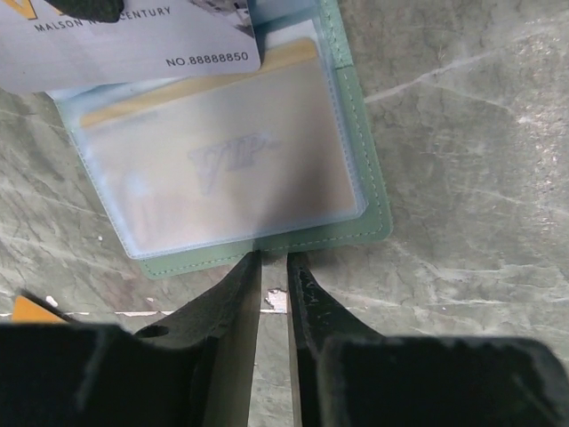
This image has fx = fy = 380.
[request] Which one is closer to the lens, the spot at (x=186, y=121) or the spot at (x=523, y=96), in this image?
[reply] The spot at (x=523, y=96)
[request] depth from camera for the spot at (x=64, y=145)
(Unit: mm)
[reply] About 151 millimetres
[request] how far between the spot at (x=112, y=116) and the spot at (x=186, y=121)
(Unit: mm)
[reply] About 28 millimetres
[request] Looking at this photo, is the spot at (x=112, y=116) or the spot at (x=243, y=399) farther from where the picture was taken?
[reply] The spot at (x=112, y=116)
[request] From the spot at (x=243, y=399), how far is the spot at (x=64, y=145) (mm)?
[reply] About 119 millimetres
